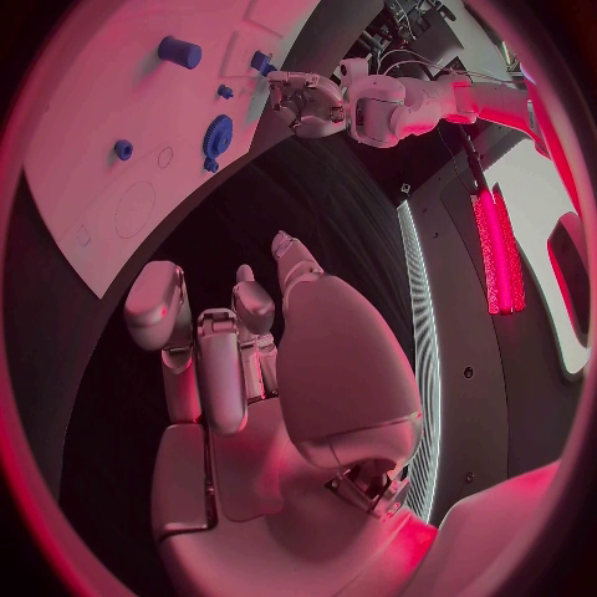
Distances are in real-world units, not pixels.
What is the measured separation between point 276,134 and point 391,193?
261.7 centimetres

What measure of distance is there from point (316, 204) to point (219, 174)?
798mm

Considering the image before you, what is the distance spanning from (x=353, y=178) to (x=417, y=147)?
1.51m

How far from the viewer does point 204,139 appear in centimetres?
18.1

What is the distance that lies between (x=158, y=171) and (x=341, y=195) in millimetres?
1401

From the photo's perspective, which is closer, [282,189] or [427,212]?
[282,189]

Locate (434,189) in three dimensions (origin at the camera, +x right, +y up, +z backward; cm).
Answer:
(207.2, 128.2, -174.3)

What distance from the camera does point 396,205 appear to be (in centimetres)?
228.8

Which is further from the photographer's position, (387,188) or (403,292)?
(387,188)

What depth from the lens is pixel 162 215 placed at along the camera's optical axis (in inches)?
7.67

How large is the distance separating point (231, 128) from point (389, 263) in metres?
1.53

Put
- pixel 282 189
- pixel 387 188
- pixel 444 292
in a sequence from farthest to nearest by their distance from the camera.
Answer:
pixel 387 188 > pixel 444 292 > pixel 282 189

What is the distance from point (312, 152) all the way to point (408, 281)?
4.709 feet

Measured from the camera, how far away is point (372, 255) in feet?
3.96

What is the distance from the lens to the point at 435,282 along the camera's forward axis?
124.8 cm

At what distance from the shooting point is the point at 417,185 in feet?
6.78

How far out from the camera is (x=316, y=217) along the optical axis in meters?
0.94

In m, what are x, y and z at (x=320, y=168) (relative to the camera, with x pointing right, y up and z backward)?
(0.231, 0.901, -1.274)

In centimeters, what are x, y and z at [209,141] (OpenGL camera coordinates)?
(-12.2, 18.3, -18.4)

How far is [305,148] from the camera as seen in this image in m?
1.29

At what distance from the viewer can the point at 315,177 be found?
1.15 meters

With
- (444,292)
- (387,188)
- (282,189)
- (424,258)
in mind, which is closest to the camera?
(282,189)

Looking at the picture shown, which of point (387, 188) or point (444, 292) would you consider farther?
point (387, 188)
